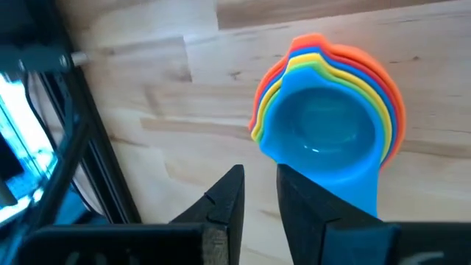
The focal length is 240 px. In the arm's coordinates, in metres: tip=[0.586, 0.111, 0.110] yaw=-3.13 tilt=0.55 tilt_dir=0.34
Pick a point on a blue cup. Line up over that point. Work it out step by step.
Blue cup: at (322, 138)
Where the gripper would land: (297, 130)
Gap right in the image ≈ 0.014 m
Gap up in the image ≈ -0.004 m
Image right, in the arm's axes = (cos(yaw), sin(yaw)) = (cos(-3.13), sin(-3.13)) = (-1.000, -0.012)
Image up, in the arm's axes = (-sin(yaw), cos(yaw)) = (0.012, -1.000)
Move = gap right * image right + gap up * image up = 0.014 * (-1.000, -0.012) + (-0.004) * (0.012, -1.000) = (-0.014, 0.004) m
Target = tip + move = (0.586, 0.111) + (-0.014, 0.004) = (0.572, 0.115) m
Distance to move = sqrt((-0.014)^2 + 0.004^2) = 0.015 m
Already lined up (within 0.02 m)? 0.015 < 0.02, so yes
